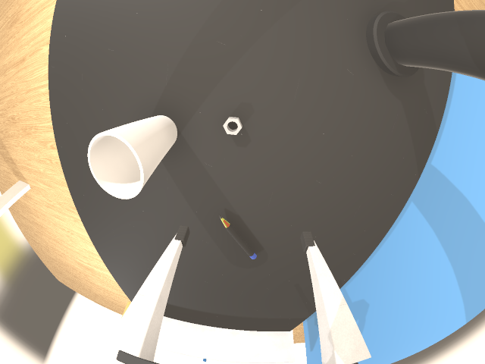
The jaws are nearer to one of the nut near (228, 129) and the cup near (121, 161), namely the nut.
